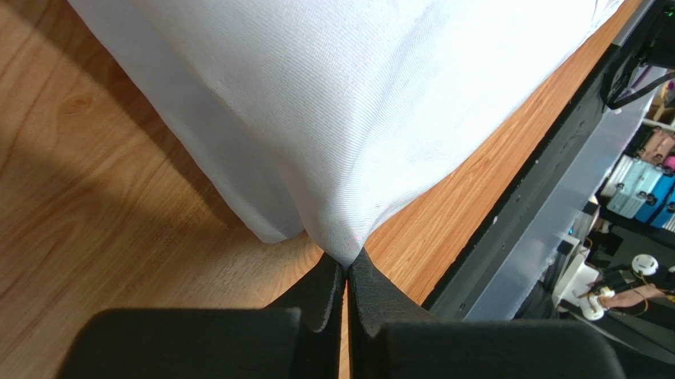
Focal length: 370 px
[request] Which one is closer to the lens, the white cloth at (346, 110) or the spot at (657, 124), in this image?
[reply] Pretty sure it's the white cloth at (346, 110).
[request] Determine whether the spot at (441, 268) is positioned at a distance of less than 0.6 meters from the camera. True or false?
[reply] True.
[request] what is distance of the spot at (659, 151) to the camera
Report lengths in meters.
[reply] It's about 3.286 meters away.
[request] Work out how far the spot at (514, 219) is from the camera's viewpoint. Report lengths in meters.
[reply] Around 0.373 meters.
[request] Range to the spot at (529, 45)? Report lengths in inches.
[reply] Approximately 6.9 inches.
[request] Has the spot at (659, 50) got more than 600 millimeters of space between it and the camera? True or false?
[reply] False.
